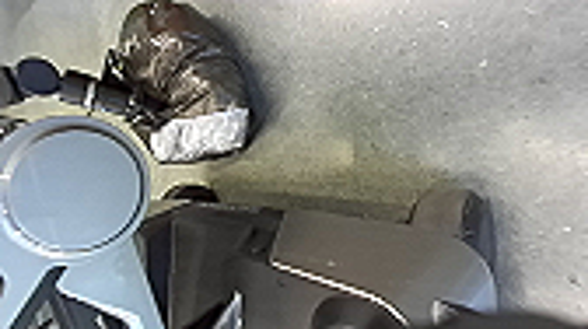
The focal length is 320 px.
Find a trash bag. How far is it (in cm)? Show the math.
Location: (176, 57)
Opposite edges: (145, 93), (234, 60)
Span in pixels = √((234 - 145)² + (93 - 60)²) = 95 px
Physical span ≈ 16.5 cm
Distance from the camera = focal length × physical span / span in pixels = 320 × 16.5 / 95 = 55.6 cm
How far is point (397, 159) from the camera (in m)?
0.478
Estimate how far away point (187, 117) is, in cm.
55.6
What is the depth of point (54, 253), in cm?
27.3
